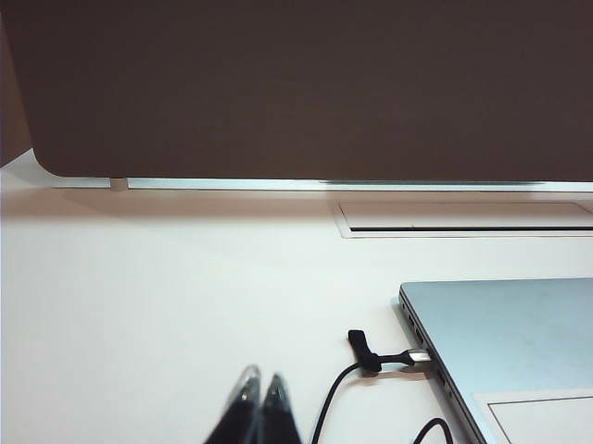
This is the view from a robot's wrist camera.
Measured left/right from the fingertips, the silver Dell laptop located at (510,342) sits 17cm to the right.
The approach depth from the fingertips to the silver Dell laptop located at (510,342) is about 18cm.
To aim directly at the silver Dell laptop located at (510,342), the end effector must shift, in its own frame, down.
